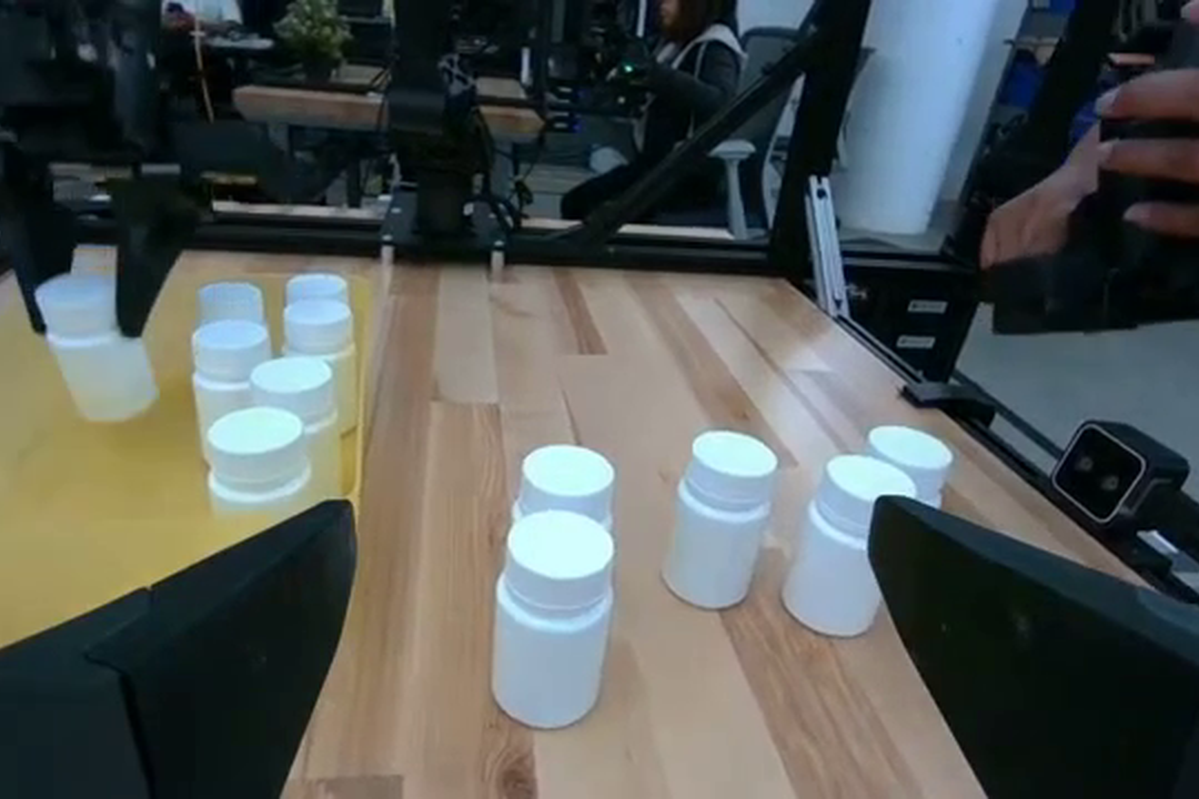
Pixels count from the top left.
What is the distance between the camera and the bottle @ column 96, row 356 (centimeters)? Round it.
35 centimeters.

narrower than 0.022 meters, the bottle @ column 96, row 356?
No.

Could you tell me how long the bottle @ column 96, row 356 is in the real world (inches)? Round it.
3 inches.

